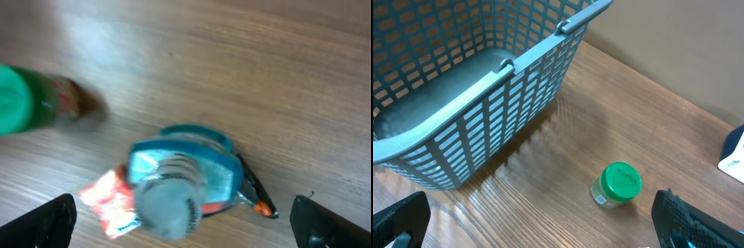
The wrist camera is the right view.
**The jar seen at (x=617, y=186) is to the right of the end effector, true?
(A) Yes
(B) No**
(A) Yes

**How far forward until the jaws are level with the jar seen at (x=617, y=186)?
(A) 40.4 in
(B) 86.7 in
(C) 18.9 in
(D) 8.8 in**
(D) 8.8 in

